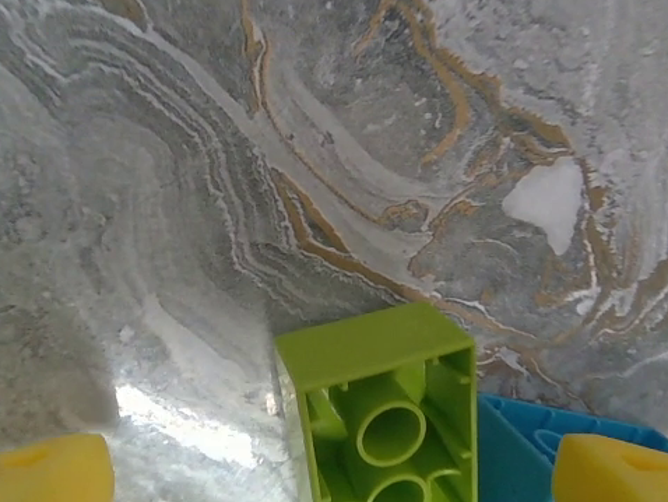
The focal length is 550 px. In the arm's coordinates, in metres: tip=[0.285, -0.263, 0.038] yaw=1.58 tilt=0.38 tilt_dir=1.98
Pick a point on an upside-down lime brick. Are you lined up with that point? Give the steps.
Upside-down lime brick: at (387, 455)
Where the gripper would land: (316, 438)
Error right in the image ≈ 0.011 m
Error up in the image ≈ -0.002 m
Image right, in the arm's axes = (cos(yaw), sin(yaw)) = (cos(1.58), sin(1.58)) = (-0.009, 1.000)
Image up, in the arm's axes = (-sin(yaw), cos(yaw)) = (-1.000, -0.009)
Move = error right × image right + error up × image up = 0.011 × (-0.009, 1.000) + (-0.002) × (-1.000, -0.009) = (0.002, 0.011) m
Goal = tip + move = (0.285, -0.263) + (0.002, 0.011) = (0.287, -0.252) m
Length of the move = √(0.002² + 0.011²) = 0.011 m
Lined up (within 0.02 m)? 0.011 < 0.02, so yes
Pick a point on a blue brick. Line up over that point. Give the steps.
Blue brick: at (516, 473)
Where the gripper would land: (316, 438)
Error right in the image ≈ 0.039 m
Error up in the image ≈ -0.012 m
Image right, in the arm's axes = (cos(yaw), sin(yaw)) = (cos(1.58), sin(1.58)) = (-0.009, 1.000)
Image up, in the arm's axes = (-sin(yaw), cos(yaw)) = (-1.000, -0.009)
Move = error right × image right + error up × image up = 0.039 × (-0.009, 1.000) + (-0.012) × (-1.000, -0.009) = (0.012, 0.039) m
Goal = tip + move = (0.285, -0.263) + (0.012, 0.039) = (0.297, -0.224) m
Length of the move = √(0.012² + 0.039²) = 0.041 m
Lined up to begin with (within 0.02 m)? 0.041 ≥ 0.02, so no
